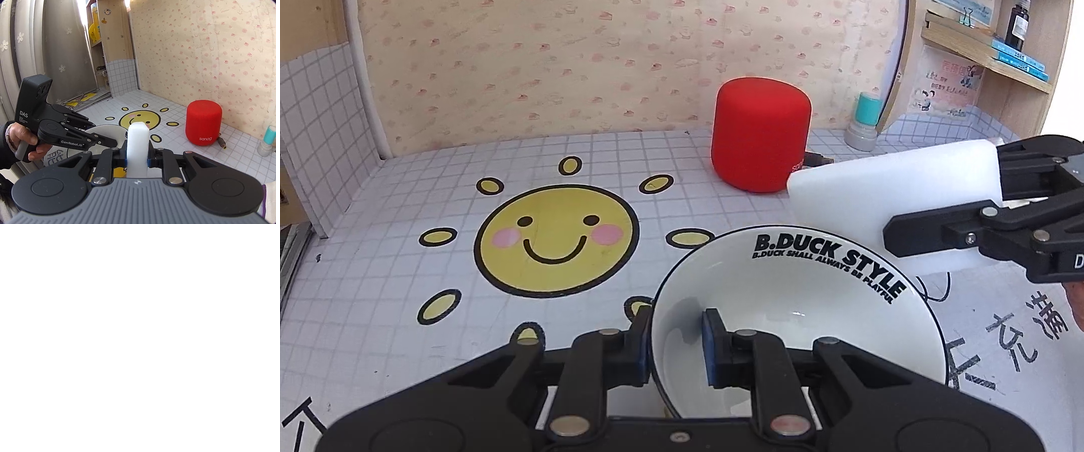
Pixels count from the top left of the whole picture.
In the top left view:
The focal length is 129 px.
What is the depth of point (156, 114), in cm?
39.2
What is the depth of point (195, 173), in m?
0.059
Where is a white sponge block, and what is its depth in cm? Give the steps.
Location: (138, 141)
Endpoints: (127, 149), (148, 150)
Apparent size = sqrt((148 - 127)**2 + (150 - 149)**2) = 21 px
Real size ~ 1.7 cm
Distance = focal length * real size / apparent size = 129 * 1.7 / 21 = 10.4 cm
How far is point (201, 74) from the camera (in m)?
0.310
